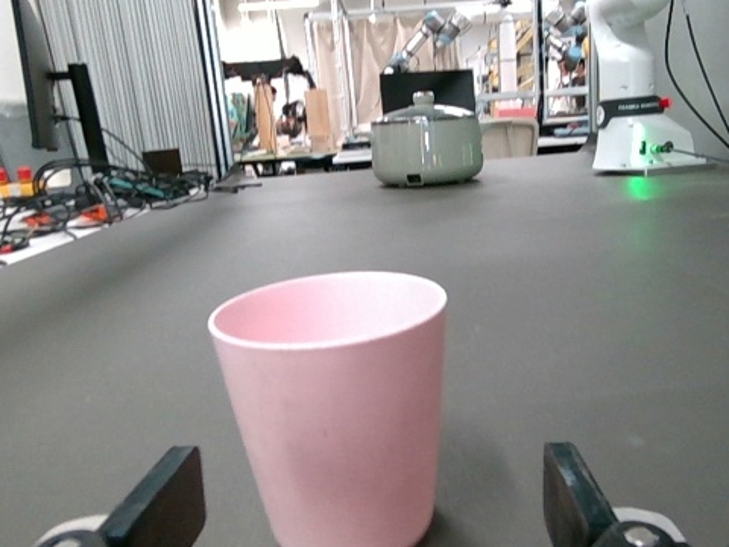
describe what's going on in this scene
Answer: it's a robot lab with a big dark grey table, and a plain pink cup stands in front of the gripper. further back there's a greyish green pot with a lid and the white base of a robot arm with a green light. a monitor and a mess of cables are off to the left, with shelves, frames and more robot arms in the background.
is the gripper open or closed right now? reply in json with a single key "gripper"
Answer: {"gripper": "open"}
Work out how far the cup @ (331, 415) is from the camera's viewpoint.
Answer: ~16.7 cm
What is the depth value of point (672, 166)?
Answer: ~109.6 cm
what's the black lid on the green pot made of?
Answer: the lid isn't black, it looks like clear glass
